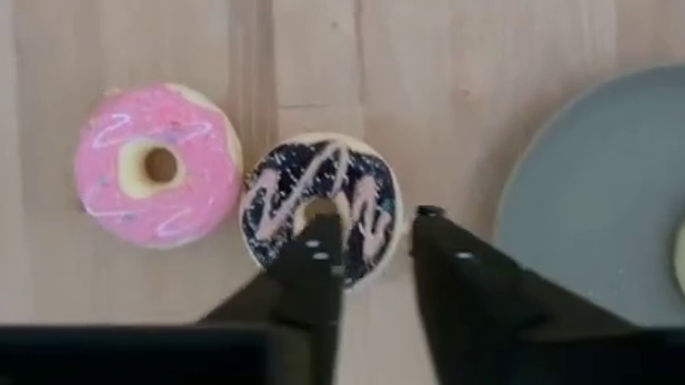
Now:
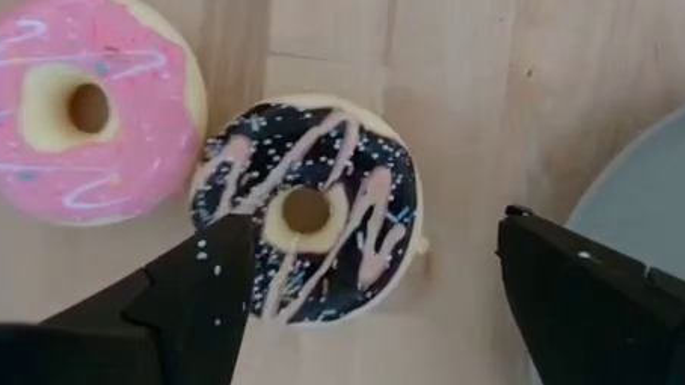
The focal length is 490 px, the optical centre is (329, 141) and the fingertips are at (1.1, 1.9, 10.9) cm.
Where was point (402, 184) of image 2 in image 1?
[383, 185]
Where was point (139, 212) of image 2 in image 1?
[207, 230]
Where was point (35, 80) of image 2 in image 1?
[126, 152]
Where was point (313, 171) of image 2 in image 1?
[321, 185]
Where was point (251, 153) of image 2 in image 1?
[278, 179]
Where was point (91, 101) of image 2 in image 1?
[160, 159]
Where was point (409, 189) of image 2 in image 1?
[389, 187]
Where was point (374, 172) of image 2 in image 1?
[363, 180]
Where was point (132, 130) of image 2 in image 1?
[195, 176]
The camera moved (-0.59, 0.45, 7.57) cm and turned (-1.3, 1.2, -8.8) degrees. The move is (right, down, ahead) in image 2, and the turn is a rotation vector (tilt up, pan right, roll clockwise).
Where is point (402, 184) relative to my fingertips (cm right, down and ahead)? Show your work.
Same point in image 1: (383, 185)
Lens distortion: small
With the camera's turn undone = (383, 185) rotated by (1.3, -1.2, 8.8) degrees = (366, 181)
Parallax in x = 366 - 402 = -36 px
Pixels from centre = 366 - 329 = 37 px
Depth = (focal length * move right - pixels from centre * move ahead) / parallax = (490 * (-0.59) - 37 * 7.57) / (-36) = (-289.1 - 280.09) / (-36) = -569.19 / (-36) = 15.8 cm
Right of the camera = (x - centre x) * depth / focal length = (402 - 329) * 15.8 / 490 = 2.4 cm
Down from the camera = (y - centre y) * depth / focal length = (184 - 141) * 15.8 / 490 = 1.4 cm
From the fingertips = (right, down, depth) - fingertips = (2.4, 1.4, 15.8) - (1.1, 1.9, 10.9) = (1.3, -0.5, 4.9) cm
Between the fingers? no
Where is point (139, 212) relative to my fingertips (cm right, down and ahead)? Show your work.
Same point in image 1: (207, 230)
Lens distortion: small
With the camera's turn undone = (207, 230) rotated by (1.3, -1.2, 8.8) degrees = (185, 199)
Parallax in x = 185 - 139 = 46 px
Pixels from centre = 185 - 329 = -144 px
Depth = (focal length * move right - pixels from centre * move ahead) / parallax = (490 * (-0.59) - (-144) * 7.57) / 46 = (-289.1 - (-1090.08)) / 46 = 800.98 / 46 = 17.4 cm
Right of the camera = (x - centre x) * depth / focal length = (139 - 329) * 17.4 / 490 = -6.7 cm
Down from the camera = (y - centre y) * depth / focal length = (212 - 141) * 17.4 / 490 = 2.5 cm
From the fingertips = (right, down, depth) - fingertips = (-6.7, 2.5, 17.4) - (1.1, 1.9, 10.9) = (-7.8, 0.6, 6.5) cm
Between the fingers? no
